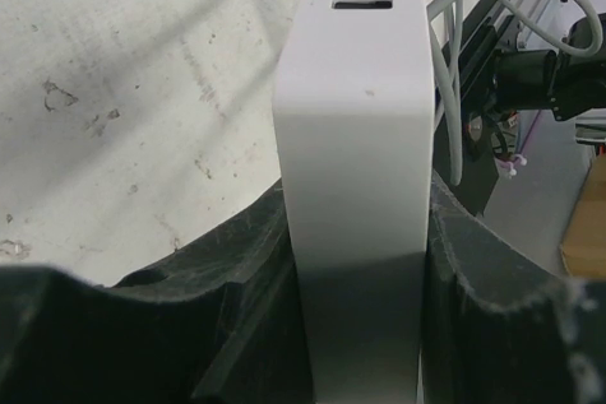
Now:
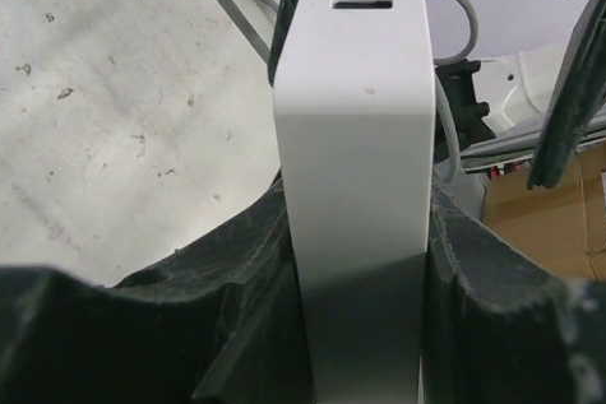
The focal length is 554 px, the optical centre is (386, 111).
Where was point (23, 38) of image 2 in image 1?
out of view
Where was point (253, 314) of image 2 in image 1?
on the gripper
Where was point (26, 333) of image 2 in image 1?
on the gripper
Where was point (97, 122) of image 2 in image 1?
out of view
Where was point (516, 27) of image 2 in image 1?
out of view
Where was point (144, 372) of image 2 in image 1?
on the gripper
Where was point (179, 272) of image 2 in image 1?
on the gripper
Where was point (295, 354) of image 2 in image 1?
on the gripper
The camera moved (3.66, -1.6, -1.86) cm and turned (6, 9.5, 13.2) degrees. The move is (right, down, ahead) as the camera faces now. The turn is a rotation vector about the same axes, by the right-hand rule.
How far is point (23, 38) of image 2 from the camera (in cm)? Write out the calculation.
In image 1: out of view, so can't triangulate
Depth by eye: about 29.2 cm
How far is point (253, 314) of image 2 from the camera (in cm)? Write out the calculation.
In image 1: it moves with the camera, so can't triangulate
Depth by eye: about 7.0 cm
